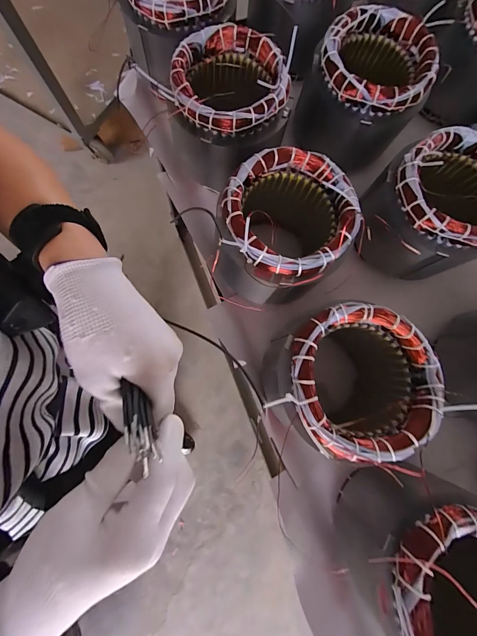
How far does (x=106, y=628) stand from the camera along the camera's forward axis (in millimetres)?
1196

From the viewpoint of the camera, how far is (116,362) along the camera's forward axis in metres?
0.200

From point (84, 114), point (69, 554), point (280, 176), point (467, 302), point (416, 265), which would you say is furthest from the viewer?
point (84, 114)

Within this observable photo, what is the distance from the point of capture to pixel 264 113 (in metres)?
0.338

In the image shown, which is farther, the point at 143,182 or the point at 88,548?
the point at 143,182

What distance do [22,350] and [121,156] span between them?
4.541 ft

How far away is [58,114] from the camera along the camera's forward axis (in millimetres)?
1170

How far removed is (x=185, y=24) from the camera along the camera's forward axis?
368 millimetres

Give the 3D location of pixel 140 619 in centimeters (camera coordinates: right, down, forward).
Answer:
(-33.7, 101.0, 119.5)

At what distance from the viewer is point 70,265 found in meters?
0.199

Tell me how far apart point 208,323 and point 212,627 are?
1035 mm

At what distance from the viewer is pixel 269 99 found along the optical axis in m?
0.334

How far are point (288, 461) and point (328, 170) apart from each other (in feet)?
1.132

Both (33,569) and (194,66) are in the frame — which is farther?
(194,66)

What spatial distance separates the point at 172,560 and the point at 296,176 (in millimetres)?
1400

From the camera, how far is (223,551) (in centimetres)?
120.4

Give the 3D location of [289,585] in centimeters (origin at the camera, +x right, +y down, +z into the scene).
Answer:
(17.2, 89.8, 119.8)

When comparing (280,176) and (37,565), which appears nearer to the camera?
(37,565)

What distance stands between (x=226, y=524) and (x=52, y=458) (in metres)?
1.044

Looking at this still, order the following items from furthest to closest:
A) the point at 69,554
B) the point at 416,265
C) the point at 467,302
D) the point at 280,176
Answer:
the point at 467,302 → the point at 416,265 → the point at 280,176 → the point at 69,554

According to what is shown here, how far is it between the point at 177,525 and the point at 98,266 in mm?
1303

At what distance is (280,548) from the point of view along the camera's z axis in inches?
46.52

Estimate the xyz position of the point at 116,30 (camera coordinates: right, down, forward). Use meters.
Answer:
(-0.510, -1.208, 1.193)
